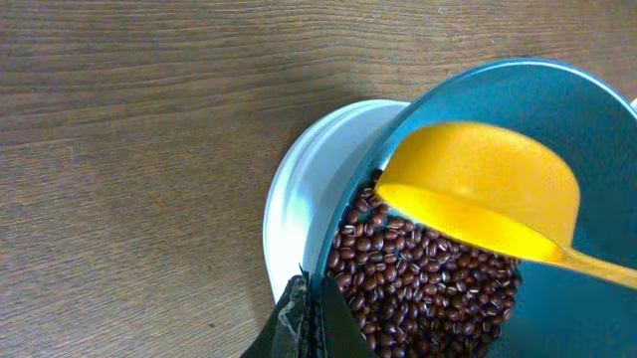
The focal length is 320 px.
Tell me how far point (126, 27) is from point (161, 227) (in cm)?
10.1

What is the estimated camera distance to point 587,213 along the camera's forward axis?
0.17 meters

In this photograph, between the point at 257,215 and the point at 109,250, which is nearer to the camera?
the point at 109,250

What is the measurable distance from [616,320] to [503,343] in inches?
2.08

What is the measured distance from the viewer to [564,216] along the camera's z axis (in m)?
0.10

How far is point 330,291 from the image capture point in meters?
0.08

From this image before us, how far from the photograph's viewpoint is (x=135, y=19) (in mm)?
160

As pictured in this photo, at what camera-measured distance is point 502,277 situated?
0.18m

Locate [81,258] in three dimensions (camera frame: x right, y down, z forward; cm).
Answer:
(-11.0, 3.6, 14.7)

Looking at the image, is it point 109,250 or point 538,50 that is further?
point 538,50

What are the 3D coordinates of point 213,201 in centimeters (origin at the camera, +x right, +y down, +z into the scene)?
(-5.6, 1.1, 17.2)

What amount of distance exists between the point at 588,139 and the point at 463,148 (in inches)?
3.84

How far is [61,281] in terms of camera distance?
0.473ft

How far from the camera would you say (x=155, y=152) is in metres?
0.16

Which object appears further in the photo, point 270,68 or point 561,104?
point 270,68

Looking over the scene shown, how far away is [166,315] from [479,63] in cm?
28.1

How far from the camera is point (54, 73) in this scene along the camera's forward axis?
14.6 cm

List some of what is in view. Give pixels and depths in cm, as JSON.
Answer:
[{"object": "beans", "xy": [418, 278], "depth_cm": 16.8}]
